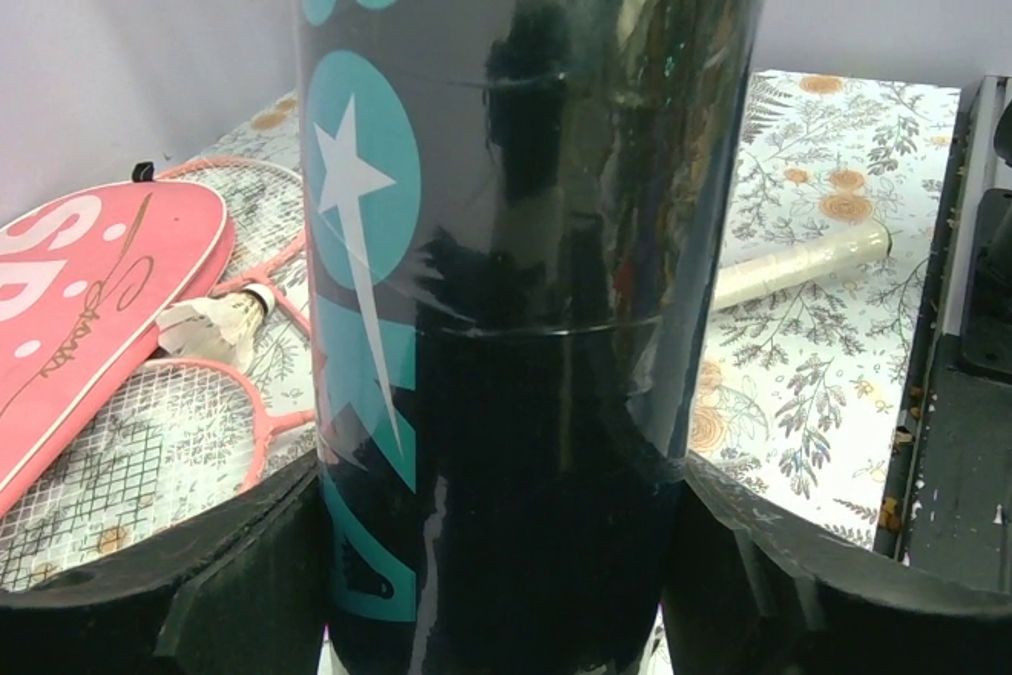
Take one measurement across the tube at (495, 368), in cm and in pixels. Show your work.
True size ≈ 5.5 cm
Edge pixels: (315, 368), (695, 368)
Size in the image = 695 - 315 = 380 px
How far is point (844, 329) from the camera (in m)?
0.432
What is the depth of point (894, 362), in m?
0.409
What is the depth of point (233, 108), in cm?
76.1
